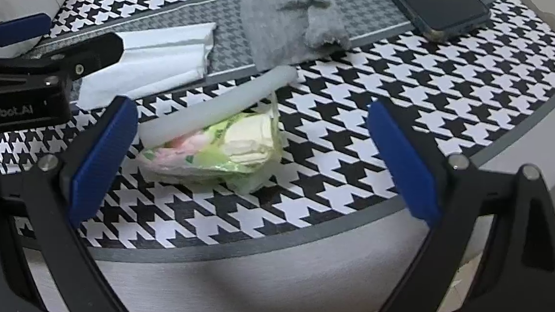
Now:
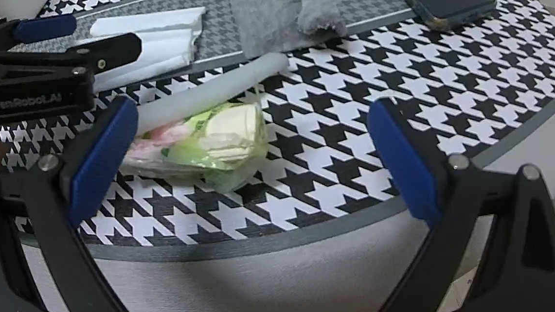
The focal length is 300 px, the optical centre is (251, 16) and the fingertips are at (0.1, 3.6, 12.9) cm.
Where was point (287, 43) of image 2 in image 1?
[295, 56]
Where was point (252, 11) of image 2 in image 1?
[262, 27]
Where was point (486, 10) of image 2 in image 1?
[481, 21]
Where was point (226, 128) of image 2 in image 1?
[244, 136]
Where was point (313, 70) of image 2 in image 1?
[320, 81]
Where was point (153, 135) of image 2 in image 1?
[175, 144]
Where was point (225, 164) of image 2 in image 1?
[246, 167]
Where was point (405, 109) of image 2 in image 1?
[405, 115]
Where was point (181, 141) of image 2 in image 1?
[203, 149]
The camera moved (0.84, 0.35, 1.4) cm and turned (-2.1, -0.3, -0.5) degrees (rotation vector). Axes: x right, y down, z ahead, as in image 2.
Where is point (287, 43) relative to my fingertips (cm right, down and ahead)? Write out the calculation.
Match in image 1: (295, 56)
Lens distortion: small
Corrected for the turn = (295, 56) rotated by (2.1, 0.3, 0.5) degrees = (296, 45)
Parallax in x = 296 - 287 = 9 px, too small to triangulate
Estimated depth ~ 19.9 cm
Right of the camera = (x - centre x) * depth / focal length = (287 - 251) * 19.9 / 300 = 2.4 cm
Down from the camera = (y - centre y) * depth / focal length = (43 - 16) * 19.9 / 300 = 1.8 cm
From the fingertips = (right, down, depth) - fingertips = (2.4, 1.8, 19.9) - (0.1, 3.6, 12.9) = (2.3, -1.8, 7.0) cm
Between the fingers? no
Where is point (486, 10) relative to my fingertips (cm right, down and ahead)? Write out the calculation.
Match in image 1: (481, 21)
Lens distortion: too large to triangulate
Estimated depth ~ 18.2 cm
Right of the camera ~ 18.6 cm
Down from the camera ~ -0.4 cm
From the fingertips = (right, down, depth) - fingertips = (18.6, -0.4, 18.2) - (0.1, 3.6, 12.9) = (18.5, -4.0, 5.3) cm
Between the fingers? no
